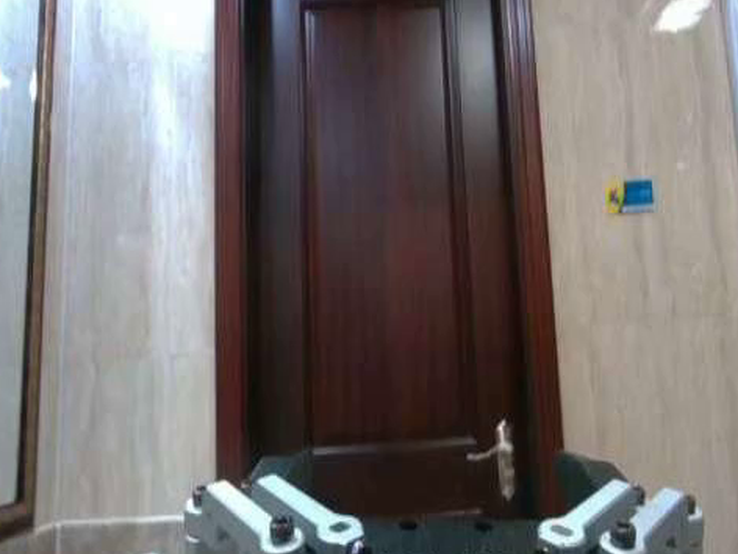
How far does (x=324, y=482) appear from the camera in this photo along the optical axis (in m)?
1.277

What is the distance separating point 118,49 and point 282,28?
421mm

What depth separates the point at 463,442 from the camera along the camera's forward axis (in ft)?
4.095

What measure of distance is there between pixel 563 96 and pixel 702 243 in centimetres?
43.2

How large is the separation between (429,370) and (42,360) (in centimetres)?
91.7

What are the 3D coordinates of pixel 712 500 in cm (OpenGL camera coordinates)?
(78.3, -38.1, -109.1)

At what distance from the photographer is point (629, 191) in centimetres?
121.2

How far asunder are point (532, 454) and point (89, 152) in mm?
1227

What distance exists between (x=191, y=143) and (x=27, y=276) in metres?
0.421

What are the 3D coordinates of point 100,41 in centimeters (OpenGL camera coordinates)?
(-69.0, 45.5, -138.3)

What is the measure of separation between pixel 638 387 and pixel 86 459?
4.276 feet

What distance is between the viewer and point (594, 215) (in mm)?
1214

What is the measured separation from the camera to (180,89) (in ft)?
4.421

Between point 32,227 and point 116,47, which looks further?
point 116,47

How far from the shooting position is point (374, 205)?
4.511ft

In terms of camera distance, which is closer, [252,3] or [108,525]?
[108,525]

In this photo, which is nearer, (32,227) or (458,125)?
(32,227)

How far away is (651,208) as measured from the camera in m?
1.201

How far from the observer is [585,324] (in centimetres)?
118.0

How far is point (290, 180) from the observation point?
4.609 ft

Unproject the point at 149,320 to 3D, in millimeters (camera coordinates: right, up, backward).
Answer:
(-529, -79, -1274)
